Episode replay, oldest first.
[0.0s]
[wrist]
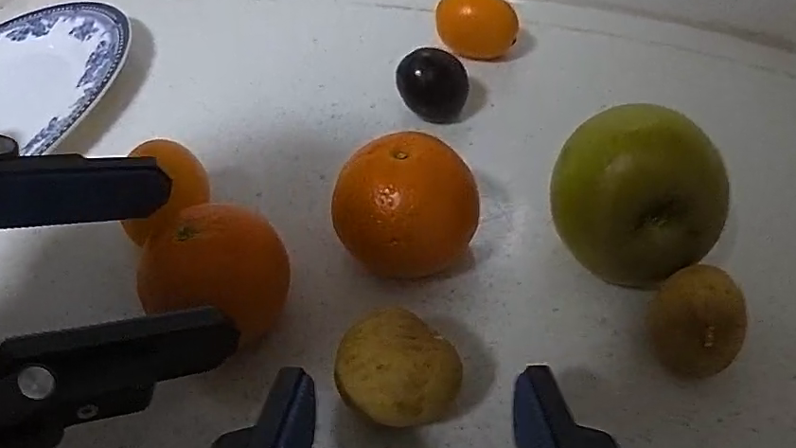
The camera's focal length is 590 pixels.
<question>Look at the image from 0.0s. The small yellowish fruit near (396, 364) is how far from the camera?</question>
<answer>122 mm</answer>
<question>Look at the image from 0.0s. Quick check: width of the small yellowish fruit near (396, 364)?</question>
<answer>29 mm</answer>
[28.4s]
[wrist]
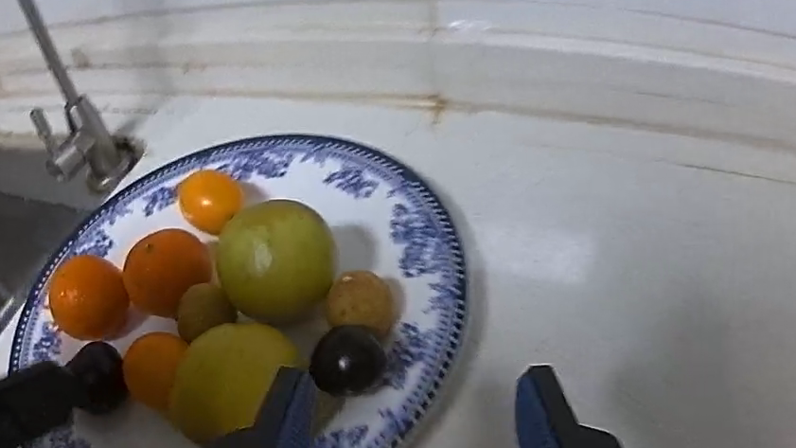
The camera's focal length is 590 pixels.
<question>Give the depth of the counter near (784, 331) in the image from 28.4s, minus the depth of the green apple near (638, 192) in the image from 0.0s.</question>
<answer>70 mm</answer>
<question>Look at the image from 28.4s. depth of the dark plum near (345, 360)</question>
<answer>192 mm</answer>
